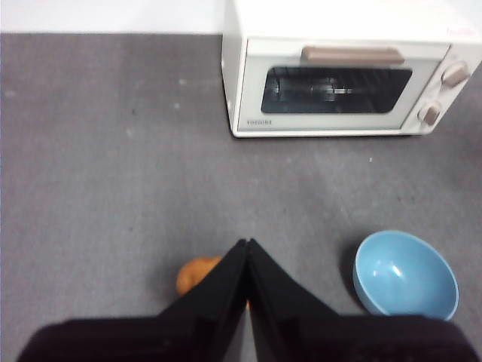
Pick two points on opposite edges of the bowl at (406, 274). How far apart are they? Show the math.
True span ≈ 12.2 cm
Edge pixels: (352, 269), (455, 278)
Span in the image = √((455 − 352)² + (278 − 269)²) = 103 px
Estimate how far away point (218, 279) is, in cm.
9.7
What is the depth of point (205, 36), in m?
0.79
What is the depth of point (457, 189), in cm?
57.4
